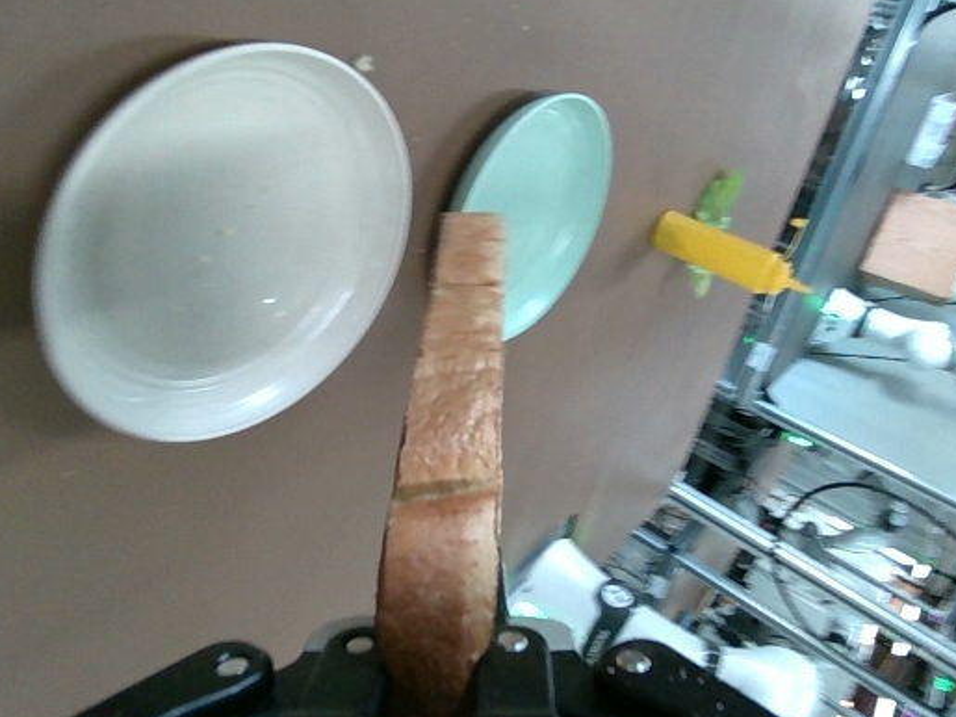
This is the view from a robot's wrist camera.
Does the mint-green plate seen at (552, 194) have to move farther from or closer to the camera to get to the beige plate seen at (219, 244)? closer
To be horizontally centred in the wrist-camera photo, does the beige plate seen at (219, 244) need to move right or left? right
To place the beige plate seen at (219, 244) at the mint-green plate seen at (552, 194), which direction across the image would it travel, left or right? right
Hey, can you tell me if the beige plate seen at (219, 244) is narrower than 20in? Yes or no? yes
